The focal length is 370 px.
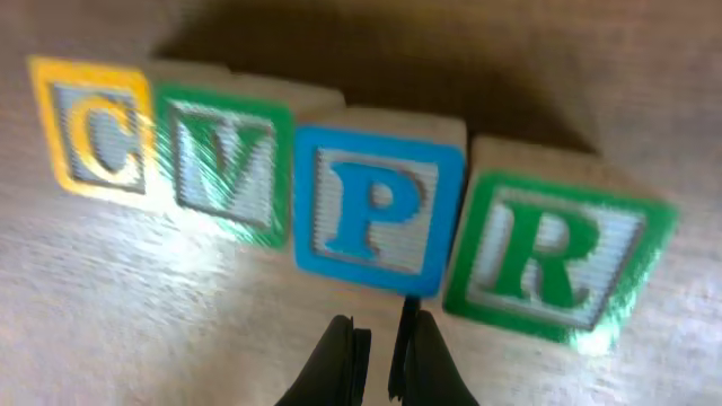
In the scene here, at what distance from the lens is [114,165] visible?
8.2cm

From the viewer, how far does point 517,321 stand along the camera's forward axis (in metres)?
0.067

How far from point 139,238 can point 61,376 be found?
4.25 inches

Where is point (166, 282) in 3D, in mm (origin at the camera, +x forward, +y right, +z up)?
(134, -70, -30)

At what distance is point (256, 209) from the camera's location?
75 mm

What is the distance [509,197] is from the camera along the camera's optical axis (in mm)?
60

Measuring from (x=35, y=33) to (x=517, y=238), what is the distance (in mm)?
147

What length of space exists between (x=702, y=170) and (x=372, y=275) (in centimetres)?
7.4

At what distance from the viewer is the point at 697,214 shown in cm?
8.0

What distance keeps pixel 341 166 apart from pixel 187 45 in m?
0.066

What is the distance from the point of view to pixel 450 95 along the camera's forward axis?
86mm

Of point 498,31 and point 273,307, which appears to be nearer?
point 498,31

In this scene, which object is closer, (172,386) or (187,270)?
(187,270)

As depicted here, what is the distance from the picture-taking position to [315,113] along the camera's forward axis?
6.9 cm

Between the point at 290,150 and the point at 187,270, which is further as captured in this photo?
the point at 187,270

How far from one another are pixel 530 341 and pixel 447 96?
7.2cm

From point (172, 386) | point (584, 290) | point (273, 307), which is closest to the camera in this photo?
point (584, 290)

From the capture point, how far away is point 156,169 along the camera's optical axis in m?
0.078

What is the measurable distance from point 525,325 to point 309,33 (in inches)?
3.16

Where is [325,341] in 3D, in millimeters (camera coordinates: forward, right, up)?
(74, -7, -28)

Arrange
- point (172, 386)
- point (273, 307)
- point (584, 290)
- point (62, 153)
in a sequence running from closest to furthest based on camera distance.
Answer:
point (584, 290)
point (62, 153)
point (273, 307)
point (172, 386)

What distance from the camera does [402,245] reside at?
0.068 metres

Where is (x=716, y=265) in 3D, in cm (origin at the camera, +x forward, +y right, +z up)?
(8.3, 8.2, -1.5)
